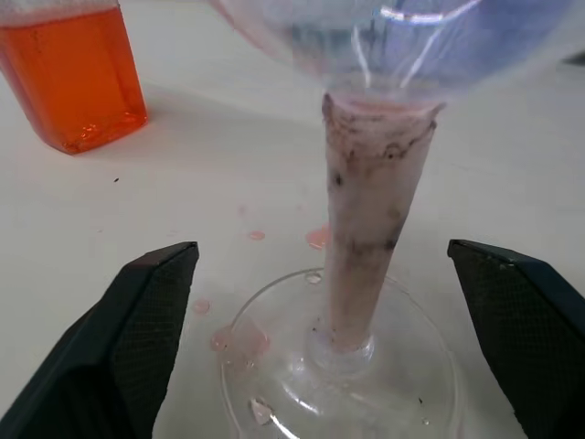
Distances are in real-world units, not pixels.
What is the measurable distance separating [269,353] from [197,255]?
37 millimetres

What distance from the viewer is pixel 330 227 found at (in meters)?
0.07

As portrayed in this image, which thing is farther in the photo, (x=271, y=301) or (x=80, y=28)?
(x=80, y=28)

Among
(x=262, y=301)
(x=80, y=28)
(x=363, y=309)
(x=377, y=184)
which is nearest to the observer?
(x=377, y=184)

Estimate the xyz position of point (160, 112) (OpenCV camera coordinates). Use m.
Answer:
(-0.086, -0.073, 0.243)

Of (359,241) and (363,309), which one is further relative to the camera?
(363,309)

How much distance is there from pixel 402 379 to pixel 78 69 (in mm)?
199

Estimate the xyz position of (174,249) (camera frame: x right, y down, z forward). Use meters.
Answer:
(-0.028, 0.007, 0.090)

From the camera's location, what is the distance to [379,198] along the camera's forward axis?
0.205ft

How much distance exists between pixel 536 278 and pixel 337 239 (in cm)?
4.0

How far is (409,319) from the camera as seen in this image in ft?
0.37

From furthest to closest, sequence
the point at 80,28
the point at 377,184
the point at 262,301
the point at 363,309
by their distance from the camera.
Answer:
the point at 80,28 → the point at 262,301 → the point at 363,309 → the point at 377,184

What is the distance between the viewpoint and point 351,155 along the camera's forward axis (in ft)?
0.19

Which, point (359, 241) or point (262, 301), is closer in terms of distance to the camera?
point (359, 241)

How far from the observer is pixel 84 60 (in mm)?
179

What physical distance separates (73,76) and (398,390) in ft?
0.66

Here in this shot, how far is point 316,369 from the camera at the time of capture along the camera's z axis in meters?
0.10

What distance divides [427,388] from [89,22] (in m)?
0.21

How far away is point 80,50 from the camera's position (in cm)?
17.6

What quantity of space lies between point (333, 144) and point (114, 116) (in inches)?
7.23

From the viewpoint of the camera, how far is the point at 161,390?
7.2cm

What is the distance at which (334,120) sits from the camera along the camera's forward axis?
5.7 cm

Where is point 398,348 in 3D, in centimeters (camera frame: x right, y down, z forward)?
(3.4, 3.9, 10.8)
